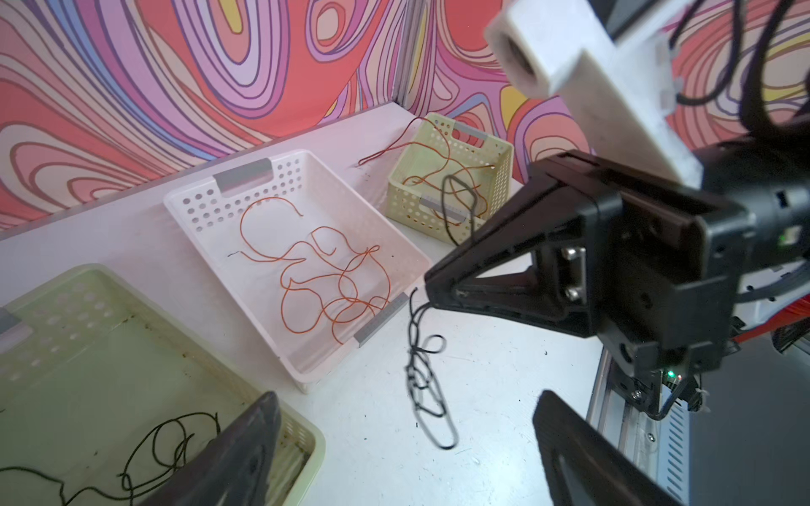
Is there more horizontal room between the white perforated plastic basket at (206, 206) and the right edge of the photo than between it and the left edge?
yes
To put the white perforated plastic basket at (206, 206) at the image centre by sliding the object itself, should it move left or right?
right
